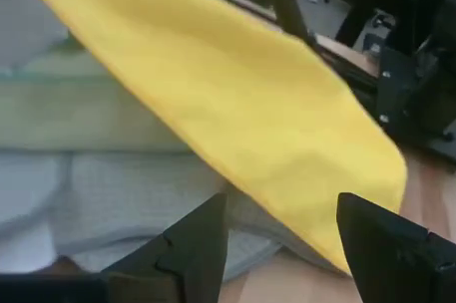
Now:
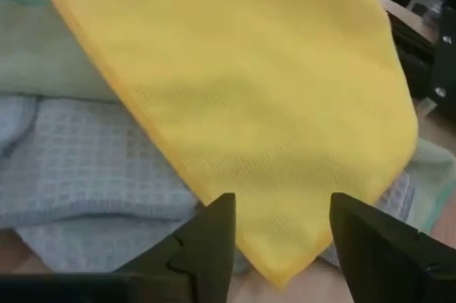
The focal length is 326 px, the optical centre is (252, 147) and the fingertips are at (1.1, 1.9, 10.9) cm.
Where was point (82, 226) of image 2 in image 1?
[121, 248]
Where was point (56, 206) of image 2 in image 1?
[100, 235]
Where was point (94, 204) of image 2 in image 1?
[130, 231]
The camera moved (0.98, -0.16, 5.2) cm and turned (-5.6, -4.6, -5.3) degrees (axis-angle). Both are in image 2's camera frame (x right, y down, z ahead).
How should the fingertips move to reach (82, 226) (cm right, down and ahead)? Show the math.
Match in image 1: (121, 248)
Lens distortion: small
Corrected for the turn = (121, 248) rotated by (5.6, 4.6, 5.3) degrees = (146, 201)
Parallax in x = 146 - 82 = 64 px
Pixels from centre = 146 - 252 = -106 px
Depth = (focal length × move right - pixels from centre × move ahead) / parallax = (326 × 0.98 - (-106) × 5.2) / 64 = (319.48 - (-551.2)) / 64 = 870.68 / 64 = 13.6 cm
Right of the camera = (x - centre x) × depth / focal length = (82 - 252) × 13.6 / 326 = -7.1 cm
Down from the camera = (y - centre y) × depth / focal length = (226 - 147) × 13.6 / 326 = 3.3 cm
From the fingertips = (right, down, depth) - fingertips = (-7.1, 3.3, 13.6) - (1.1, 1.9, 10.9) = (-8.2, 1.4, 2.7) cm
Between the fingers? no
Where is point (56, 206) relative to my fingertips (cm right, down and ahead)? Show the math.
Match in image 1: (100, 235)
Lens distortion: small
Corrected for the turn = (100, 235) rotated by (5.6, 4.6, 5.3) degrees = (128, 187)
Parallax in x = 128 - 56 = 72 px
Pixels from centre = 128 - 252 = -124 px
Depth = (focal length × move right - pixels from centre × move ahead) / parallax = (326 × 0.98 - (-124) × 5.2) / 72 = (319.48 - (-644.8)) / 72 = 964.28 / 72 = 13.4 cm
Right of the camera = (x - centre x) × depth / focal length = (56 - 252) × 13.4 / 326 = -8.1 cm
Down from the camera = (y - centre y) × depth / focal length = (206 - 147) × 13.4 / 326 = 2.4 cm
From the fingertips = (right, down, depth) - fingertips = (-8.1, 2.4, 13.4) - (1.1, 1.9, 10.9) = (-9.2, 0.5, 2.5) cm
Between the fingers? no
